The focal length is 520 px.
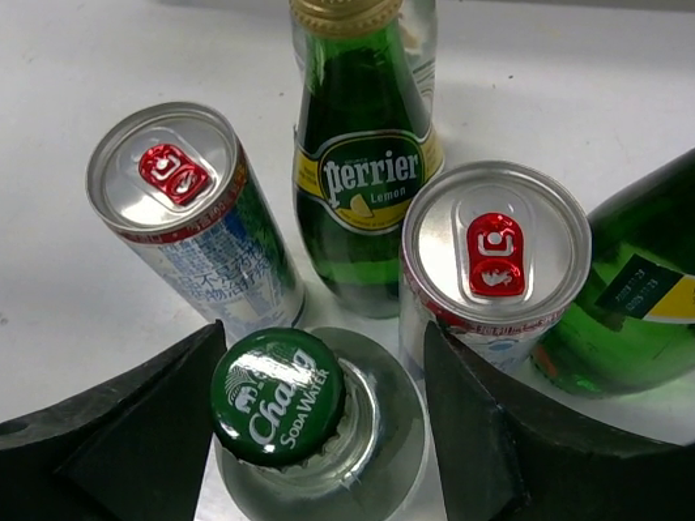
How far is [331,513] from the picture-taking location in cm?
12.3

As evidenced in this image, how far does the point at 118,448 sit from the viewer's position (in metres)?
0.08

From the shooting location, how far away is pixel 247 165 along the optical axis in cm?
17.6

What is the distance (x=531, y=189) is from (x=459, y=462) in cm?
8.2

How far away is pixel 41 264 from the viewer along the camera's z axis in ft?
1.02

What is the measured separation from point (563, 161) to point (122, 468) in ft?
0.95

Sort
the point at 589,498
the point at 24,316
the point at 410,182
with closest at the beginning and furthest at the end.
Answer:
the point at 589,498 → the point at 410,182 → the point at 24,316

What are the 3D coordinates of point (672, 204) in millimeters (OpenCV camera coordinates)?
(90, -16, 142)

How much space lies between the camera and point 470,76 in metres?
0.34

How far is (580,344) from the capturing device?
18.9 cm

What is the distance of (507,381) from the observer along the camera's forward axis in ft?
0.33

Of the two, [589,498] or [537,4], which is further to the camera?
[537,4]

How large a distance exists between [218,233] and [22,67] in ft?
1.09

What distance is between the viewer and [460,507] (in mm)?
99

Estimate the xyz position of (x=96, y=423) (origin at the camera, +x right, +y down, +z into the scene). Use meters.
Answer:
(-0.039, 0.025, 0.077)

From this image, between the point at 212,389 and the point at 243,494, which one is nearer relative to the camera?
the point at 212,389

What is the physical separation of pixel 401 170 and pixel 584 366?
10.8 centimetres
